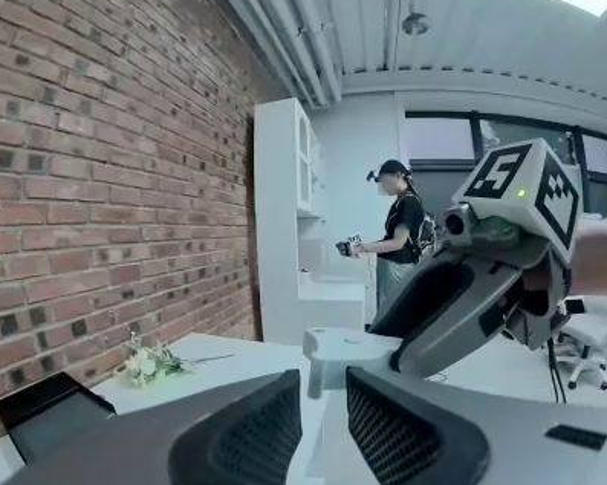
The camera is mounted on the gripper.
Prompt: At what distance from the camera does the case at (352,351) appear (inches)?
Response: 5.1

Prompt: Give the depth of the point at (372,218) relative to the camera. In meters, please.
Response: 2.311

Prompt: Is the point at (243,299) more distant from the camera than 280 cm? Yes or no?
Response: no

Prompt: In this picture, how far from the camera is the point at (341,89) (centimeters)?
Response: 228.3

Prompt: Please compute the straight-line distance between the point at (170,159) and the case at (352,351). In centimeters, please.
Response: 92.9

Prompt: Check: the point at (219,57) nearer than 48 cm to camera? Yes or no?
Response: no

